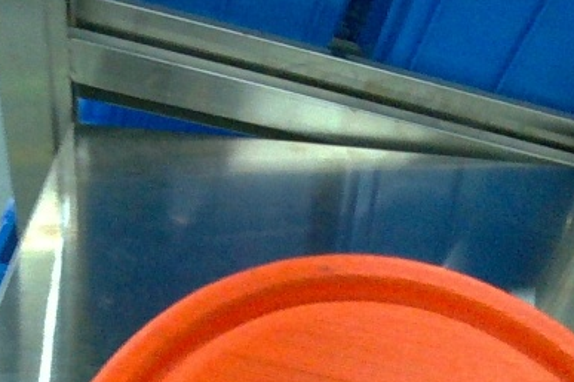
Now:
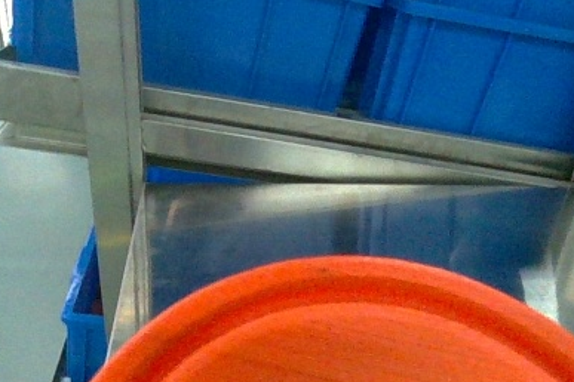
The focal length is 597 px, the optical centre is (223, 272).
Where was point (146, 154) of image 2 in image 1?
[75, 85]
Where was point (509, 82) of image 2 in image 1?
[555, 27]
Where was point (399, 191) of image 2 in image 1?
[397, 160]
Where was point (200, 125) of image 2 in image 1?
[150, 50]
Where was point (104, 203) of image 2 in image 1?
[20, 144]
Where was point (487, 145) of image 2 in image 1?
[514, 108]
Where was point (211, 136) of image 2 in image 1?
[162, 68]
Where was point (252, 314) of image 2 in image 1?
moved
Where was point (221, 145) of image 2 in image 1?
[176, 81]
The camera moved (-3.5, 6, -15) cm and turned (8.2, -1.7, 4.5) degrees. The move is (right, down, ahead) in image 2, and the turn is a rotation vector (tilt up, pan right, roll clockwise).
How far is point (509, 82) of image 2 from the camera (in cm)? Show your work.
Match in image 1: (555, 27)
Lens distortion: small
With the camera's turn undone = (555, 27) rotated by (-8.2, 1.7, -4.5) degrees = (545, 94)
Shift in x = 545 - 509 = 36 px
Pixels from centre = 545 - 223 = 322 px
Depth = (focal length × move right - pixels from centre × move ahead) / shift = (597 × (-3.5) - 322 × (-15)) / 36 = (-2089.5 - (-4830)) / 36 = 2740.5 / 36 = 76.1 cm
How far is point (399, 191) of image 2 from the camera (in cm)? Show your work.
Match in image 1: (397, 160)
Lens distortion: small
With the camera's turn undone = (397, 160) rotated by (-8.2, 1.7, -4.5) degrees = (407, 232)
Shift in y = 232 - 191 = 41 px
Pixels from centre = 232 - 272 = -40 px
Depth = (focal length × move down - pixels from centre × move ahead) / shift = (597 × 6 - (-40) × (-15)) / 41 = (3582 - 600) / 41 = 2982 / 41 = 72.7 cm
